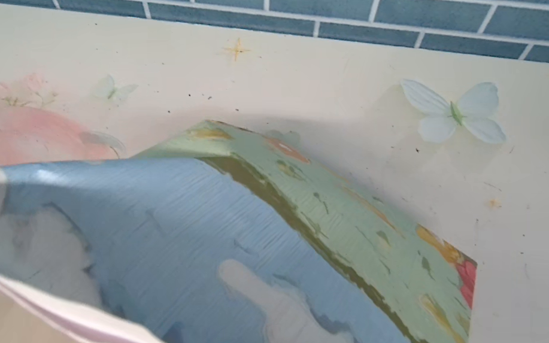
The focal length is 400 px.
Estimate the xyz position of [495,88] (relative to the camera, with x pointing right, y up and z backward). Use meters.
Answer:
(0.239, 0.081, -0.468)

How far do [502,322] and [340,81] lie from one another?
26.9 cm

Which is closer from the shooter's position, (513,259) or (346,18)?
(513,259)

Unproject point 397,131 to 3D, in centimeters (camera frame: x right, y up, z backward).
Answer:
(12.6, 3.5, -43.1)

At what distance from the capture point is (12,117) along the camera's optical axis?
1.362 ft

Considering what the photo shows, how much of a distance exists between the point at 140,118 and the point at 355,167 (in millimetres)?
224

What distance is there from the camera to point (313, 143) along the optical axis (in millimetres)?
417

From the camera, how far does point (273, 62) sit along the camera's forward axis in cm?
47.2

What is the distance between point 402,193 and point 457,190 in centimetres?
5.4

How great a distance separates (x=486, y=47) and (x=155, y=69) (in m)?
0.385

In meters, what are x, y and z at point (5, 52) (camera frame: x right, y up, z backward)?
(-0.307, 0.123, -0.462)

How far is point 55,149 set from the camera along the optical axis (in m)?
0.398

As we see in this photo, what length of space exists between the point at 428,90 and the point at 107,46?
1.185ft

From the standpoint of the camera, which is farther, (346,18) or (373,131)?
(346,18)

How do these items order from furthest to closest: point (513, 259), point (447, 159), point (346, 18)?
point (346, 18), point (447, 159), point (513, 259)

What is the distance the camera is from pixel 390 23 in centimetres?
50.1

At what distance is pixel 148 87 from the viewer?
1.460 ft

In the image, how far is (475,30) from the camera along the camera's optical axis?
19.54 inches

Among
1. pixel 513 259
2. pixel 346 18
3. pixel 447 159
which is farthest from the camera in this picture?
pixel 346 18

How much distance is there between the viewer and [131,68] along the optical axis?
0.457m

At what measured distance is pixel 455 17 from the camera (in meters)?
0.486

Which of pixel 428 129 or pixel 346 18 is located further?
pixel 346 18

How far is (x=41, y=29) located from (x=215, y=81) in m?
0.223
